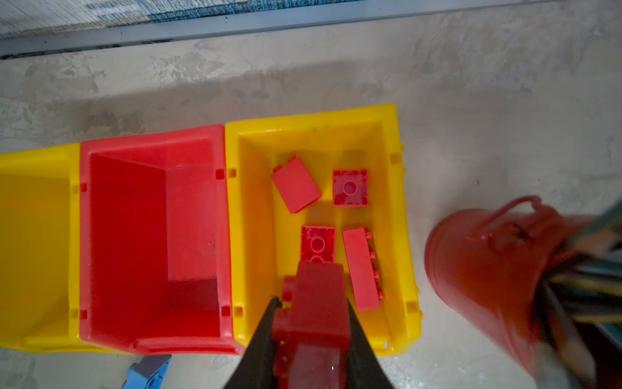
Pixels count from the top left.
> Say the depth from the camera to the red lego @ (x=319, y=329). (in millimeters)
Approximately 65 mm.
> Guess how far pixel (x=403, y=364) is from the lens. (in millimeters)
The camera is 208 mm from pixel (x=403, y=364).
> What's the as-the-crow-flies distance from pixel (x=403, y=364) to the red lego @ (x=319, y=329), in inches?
They're about 8.0 in apart.
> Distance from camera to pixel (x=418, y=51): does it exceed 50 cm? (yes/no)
no
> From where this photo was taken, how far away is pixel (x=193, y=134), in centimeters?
It's about 16.0 cm away.
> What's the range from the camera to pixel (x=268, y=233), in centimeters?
That's 20.1 cm.
